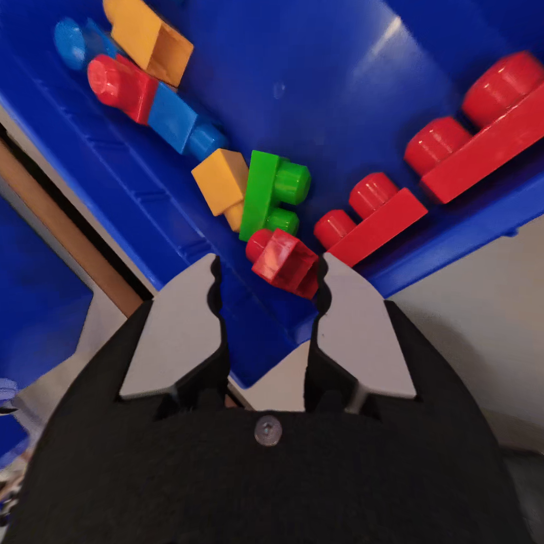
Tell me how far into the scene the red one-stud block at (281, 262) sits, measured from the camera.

approximately 136mm

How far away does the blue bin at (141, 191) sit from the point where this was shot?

approximately 154mm

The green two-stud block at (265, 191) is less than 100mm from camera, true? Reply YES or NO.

NO

